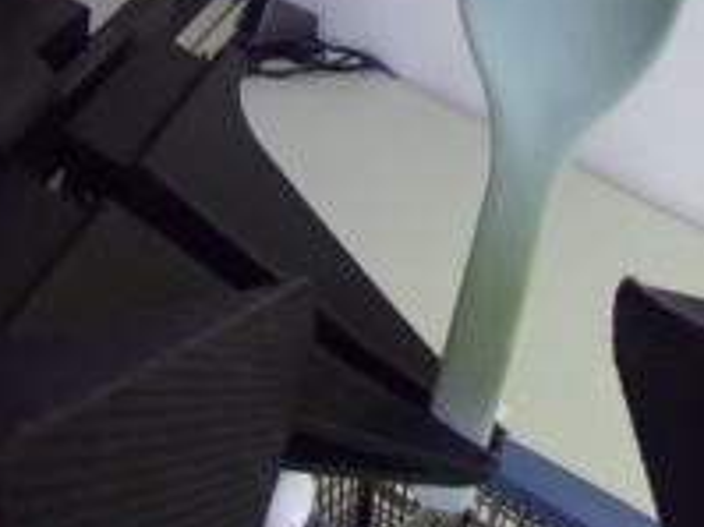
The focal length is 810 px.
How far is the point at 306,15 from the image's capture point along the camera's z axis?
114.4 cm

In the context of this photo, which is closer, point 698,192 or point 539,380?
point 539,380

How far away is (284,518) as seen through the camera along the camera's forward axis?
34.2cm

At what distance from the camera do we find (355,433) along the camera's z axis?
121mm

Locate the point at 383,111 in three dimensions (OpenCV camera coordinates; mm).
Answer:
(39, -191, 1002)

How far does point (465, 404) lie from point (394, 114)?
895 millimetres

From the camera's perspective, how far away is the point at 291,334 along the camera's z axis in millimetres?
111

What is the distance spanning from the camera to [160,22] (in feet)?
0.492

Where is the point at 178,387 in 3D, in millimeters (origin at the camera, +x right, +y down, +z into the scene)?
(-18, 13, 80)

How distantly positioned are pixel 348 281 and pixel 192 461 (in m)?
0.053

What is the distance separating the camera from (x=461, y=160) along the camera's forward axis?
0.905 metres

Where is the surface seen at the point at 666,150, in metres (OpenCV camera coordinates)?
(0.338, -0.116, 0.814)

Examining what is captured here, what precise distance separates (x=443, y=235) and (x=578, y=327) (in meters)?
0.172

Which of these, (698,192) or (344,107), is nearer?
(698,192)

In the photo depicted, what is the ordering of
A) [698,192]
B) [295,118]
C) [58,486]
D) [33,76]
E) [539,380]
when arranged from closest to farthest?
1. [58,486]
2. [33,76]
3. [539,380]
4. [698,192]
5. [295,118]

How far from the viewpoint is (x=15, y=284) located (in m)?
0.108

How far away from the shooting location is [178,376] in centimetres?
8.1

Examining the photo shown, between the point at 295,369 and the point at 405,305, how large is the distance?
56.1 centimetres

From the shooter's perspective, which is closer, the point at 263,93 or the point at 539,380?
the point at 539,380

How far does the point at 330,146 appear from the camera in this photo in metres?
0.912

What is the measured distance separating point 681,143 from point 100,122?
0.778 m

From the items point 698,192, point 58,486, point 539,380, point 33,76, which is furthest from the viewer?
point 698,192

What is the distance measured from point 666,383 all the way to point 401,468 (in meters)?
0.045
